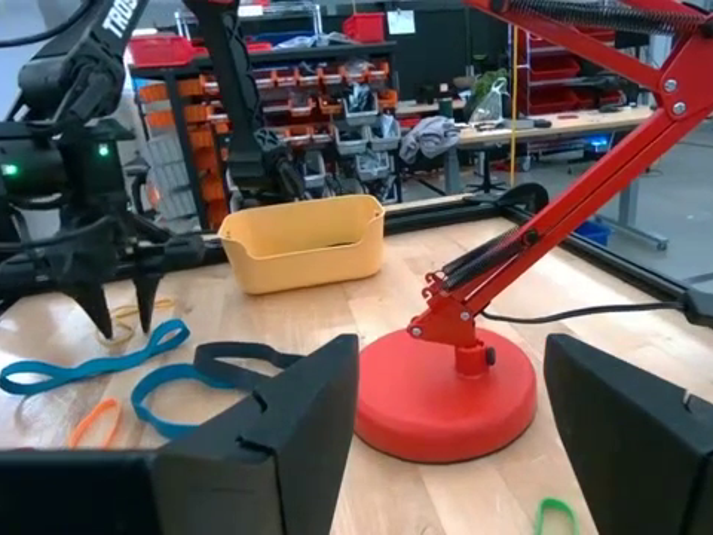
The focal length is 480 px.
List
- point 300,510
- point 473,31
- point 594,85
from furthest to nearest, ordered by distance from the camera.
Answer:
point 594,85, point 473,31, point 300,510

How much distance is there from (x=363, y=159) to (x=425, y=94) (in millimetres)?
1439

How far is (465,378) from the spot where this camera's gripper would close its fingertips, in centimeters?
25.4

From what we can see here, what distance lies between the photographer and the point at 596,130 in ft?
7.826

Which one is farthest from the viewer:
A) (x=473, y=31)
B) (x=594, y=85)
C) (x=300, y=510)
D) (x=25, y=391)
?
(x=594, y=85)

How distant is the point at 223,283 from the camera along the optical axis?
65.9 cm

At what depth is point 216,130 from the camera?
2.494 metres

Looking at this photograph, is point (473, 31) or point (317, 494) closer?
point (317, 494)

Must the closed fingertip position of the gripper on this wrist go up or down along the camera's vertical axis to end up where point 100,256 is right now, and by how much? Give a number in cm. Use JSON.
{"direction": "up", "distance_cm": 2.9}

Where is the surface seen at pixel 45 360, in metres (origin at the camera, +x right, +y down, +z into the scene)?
(-0.315, 0.095, 0.520)

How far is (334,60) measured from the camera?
2153mm

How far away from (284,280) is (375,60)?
1.868 metres

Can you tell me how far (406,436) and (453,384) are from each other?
0.057 m

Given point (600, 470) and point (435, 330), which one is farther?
point (435, 330)

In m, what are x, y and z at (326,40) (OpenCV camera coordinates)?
(-0.132, -1.017, 2.182)

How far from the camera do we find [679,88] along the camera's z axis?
22.0 cm

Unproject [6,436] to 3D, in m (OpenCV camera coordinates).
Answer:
(-0.274, 0.133, 0.406)

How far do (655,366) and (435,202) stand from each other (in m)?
0.524

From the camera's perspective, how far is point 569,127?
91.30 inches

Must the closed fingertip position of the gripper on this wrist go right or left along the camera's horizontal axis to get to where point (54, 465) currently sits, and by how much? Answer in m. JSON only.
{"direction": "left", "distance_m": 0.043}

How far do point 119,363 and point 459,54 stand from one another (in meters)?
3.505

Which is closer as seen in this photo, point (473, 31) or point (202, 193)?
point (202, 193)

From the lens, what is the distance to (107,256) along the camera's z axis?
0.454 meters

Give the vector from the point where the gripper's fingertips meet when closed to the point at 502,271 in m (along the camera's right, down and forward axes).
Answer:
(0.072, -0.017, 0.192)

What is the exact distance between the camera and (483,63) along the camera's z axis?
3510 millimetres

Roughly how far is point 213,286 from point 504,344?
41.5 centimetres

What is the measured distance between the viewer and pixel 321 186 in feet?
7.541
